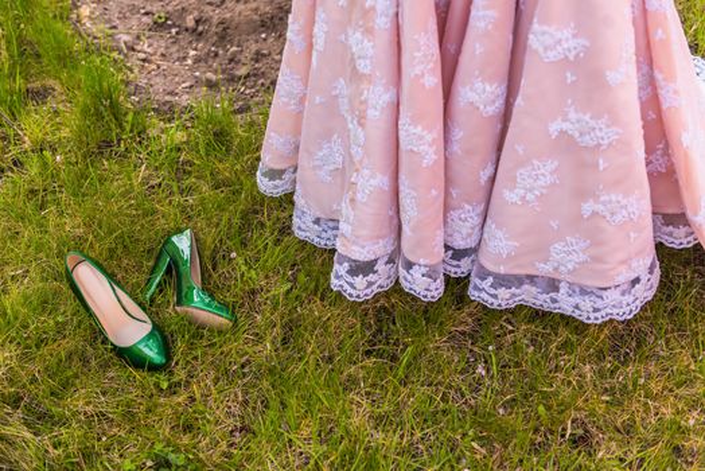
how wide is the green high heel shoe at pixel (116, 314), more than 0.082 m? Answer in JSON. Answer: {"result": false}
